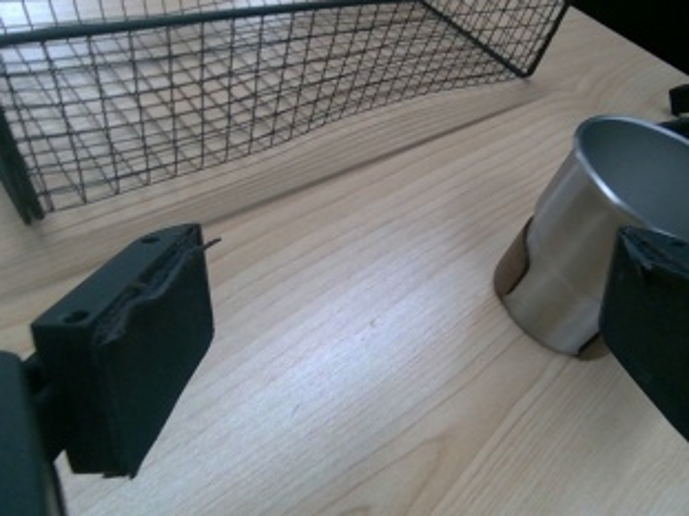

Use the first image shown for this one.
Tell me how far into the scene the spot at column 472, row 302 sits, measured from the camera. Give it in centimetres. 22.7 cm.
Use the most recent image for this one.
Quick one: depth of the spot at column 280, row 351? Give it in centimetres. 19.4 cm.
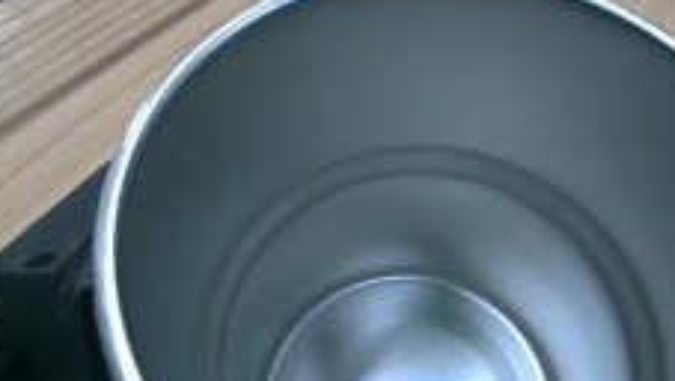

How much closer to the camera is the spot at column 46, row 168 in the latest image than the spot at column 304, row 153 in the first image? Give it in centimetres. 10.0 cm.
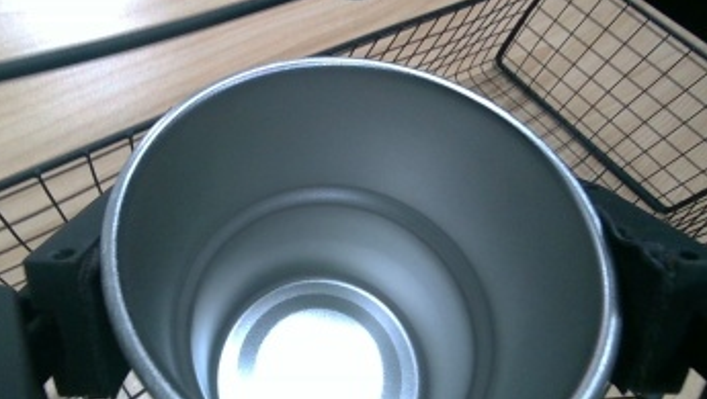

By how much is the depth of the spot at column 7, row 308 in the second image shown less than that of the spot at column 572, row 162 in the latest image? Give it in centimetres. 21.6 cm.
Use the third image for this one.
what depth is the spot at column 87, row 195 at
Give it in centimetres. 19.6 cm.
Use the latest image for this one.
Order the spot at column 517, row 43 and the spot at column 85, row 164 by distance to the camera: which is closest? The spot at column 85, row 164.
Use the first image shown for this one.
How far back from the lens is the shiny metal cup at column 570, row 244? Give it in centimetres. 17.9 cm.
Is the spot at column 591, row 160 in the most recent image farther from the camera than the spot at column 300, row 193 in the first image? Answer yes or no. Yes.
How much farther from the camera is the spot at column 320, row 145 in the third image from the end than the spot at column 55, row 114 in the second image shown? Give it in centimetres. 9.8 cm.
